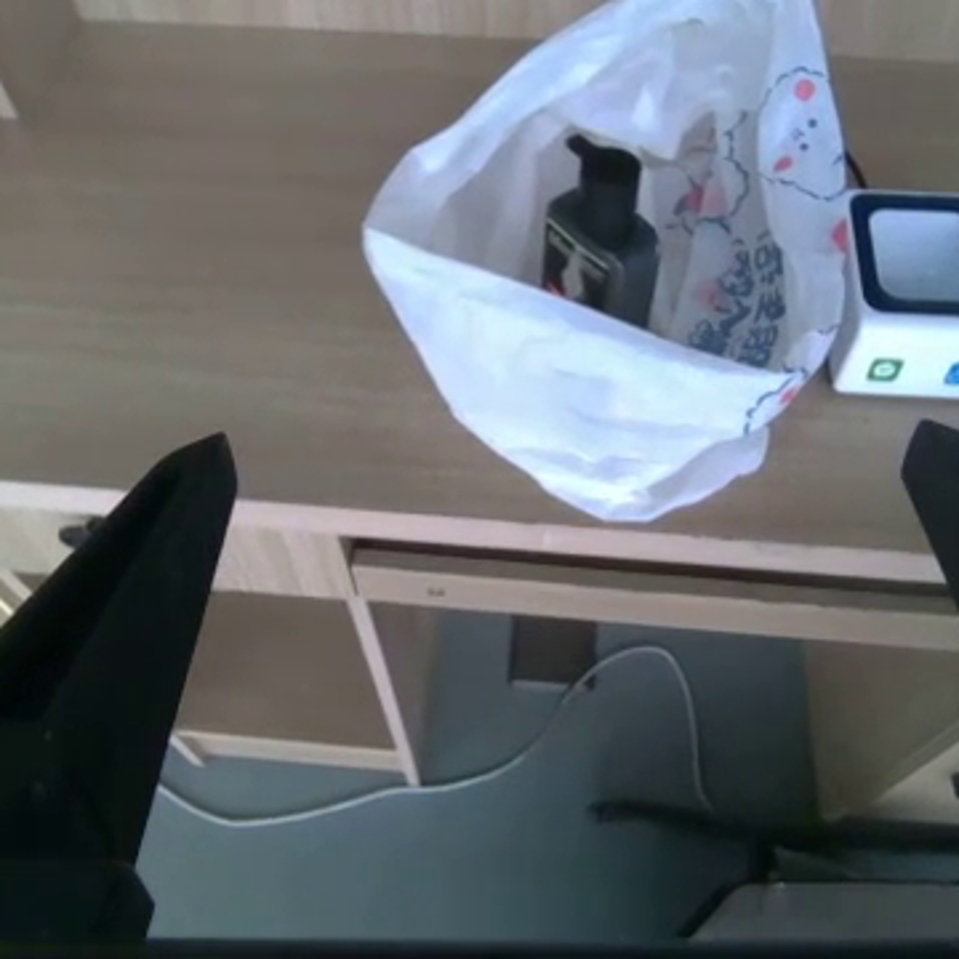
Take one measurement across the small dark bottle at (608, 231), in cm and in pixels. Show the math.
True size ≈ 5.8 cm
Edges: (548, 220), (655, 240)
Size in the image = √((655 - 548)² + (240 - 220)²) = 109 px
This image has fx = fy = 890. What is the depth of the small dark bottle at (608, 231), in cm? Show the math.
Distance = focal length × true size / size in the image = 890 × 5.8 / 109 = 47.4 cm
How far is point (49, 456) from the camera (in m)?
0.50
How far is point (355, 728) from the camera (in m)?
1.03
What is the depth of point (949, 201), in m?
0.52
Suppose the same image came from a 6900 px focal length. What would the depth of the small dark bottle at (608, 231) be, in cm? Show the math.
Distance = focal length × true size / size in the image = 6900 × 5.8 / 109 = 367.2 cm
